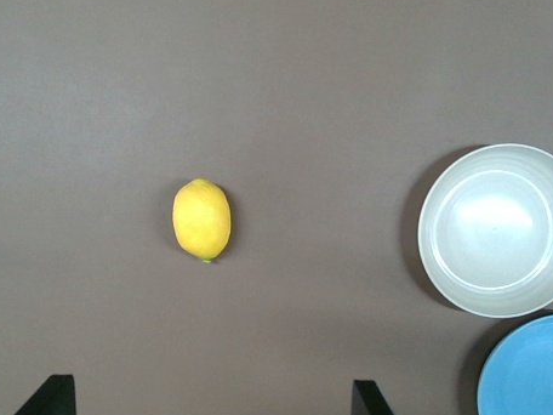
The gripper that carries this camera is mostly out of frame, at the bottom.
The gripper needs to line up with the lemon at (x=200, y=206); what side-to-side move does that take? Measure in millimeters. Digits only. Use signs: + is right. Answer: -35
Does the TCP fall short of the lemon at (x=200, y=206) after 200mm along its heading? Answer: Yes.
